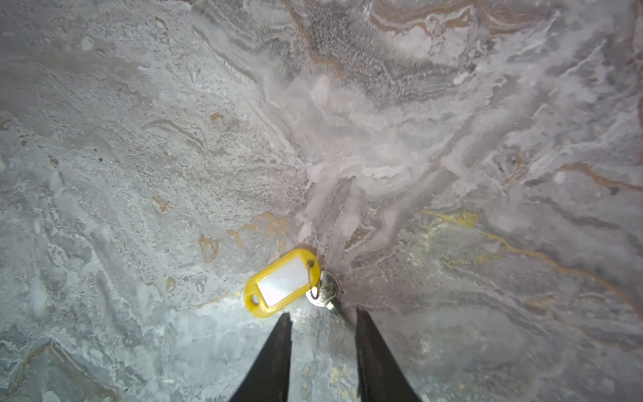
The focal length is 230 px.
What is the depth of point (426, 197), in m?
0.115
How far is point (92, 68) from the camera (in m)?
0.160
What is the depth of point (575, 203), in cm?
10.4
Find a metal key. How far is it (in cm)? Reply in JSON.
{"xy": [327, 289], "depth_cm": 12.2}
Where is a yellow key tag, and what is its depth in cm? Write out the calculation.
Pixel: (291, 275)
Edge pixels: (246, 306), (316, 260)
Span in the image = √((316 − 246)² + (306 − 260)²) = 84 px
Physical span ≈ 4.9 cm
Distance = focal length × physical span / span in the image = 230 × 4.9 / 84 = 13.4 cm
